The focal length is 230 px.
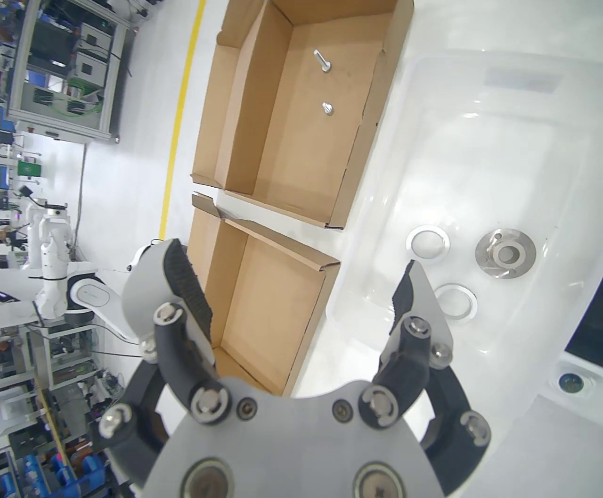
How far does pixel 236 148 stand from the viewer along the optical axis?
38.8 centimetres

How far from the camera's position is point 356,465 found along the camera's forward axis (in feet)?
0.159

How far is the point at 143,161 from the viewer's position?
203.5cm

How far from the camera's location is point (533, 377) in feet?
0.755

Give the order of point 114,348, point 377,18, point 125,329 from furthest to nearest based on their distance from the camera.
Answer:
point 114,348, point 125,329, point 377,18

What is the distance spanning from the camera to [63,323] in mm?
2701

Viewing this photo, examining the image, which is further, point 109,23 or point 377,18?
point 109,23

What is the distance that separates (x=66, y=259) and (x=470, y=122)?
1.302 m

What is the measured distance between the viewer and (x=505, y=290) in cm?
24.6

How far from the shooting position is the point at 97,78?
6.539 feet

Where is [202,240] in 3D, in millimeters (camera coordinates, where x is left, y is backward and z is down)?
(251, -615, -33)

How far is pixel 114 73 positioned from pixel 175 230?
181.8 cm

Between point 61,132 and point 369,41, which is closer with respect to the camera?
point 369,41

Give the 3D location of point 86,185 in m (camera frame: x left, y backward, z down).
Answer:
(2.679, -2.762, -0.860)

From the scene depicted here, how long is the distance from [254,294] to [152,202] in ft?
6.650

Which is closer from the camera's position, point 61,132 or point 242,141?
point 242,141

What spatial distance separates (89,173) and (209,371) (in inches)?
150.86

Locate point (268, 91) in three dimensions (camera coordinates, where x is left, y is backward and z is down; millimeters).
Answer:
(45, -391, -285)

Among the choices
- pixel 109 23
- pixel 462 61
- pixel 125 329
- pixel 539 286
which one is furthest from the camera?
pixel 109 23

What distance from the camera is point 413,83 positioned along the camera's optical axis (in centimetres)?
28.8

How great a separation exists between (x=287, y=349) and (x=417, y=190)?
340 millimetres

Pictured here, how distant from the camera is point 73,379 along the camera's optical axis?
2.755 metres

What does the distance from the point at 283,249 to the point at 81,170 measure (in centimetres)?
394.8
